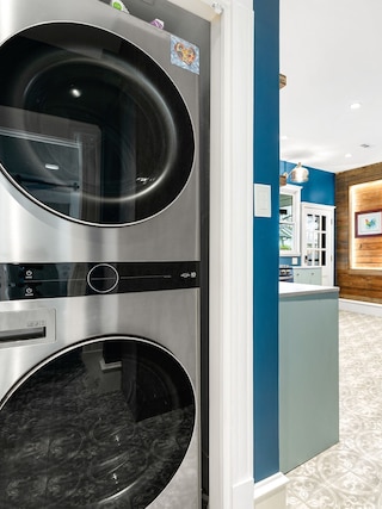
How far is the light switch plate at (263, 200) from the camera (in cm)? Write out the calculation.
Opposite edges: (262, 183), (262, 217)
Physical size ≈ 13.0 cm
Apparent size = 217 - 183 = 34 px
Focal length ≈ 320 px
Depth = focal length × physical size / apparent size = 320 × 13.0 / 34 = 122.4 cm
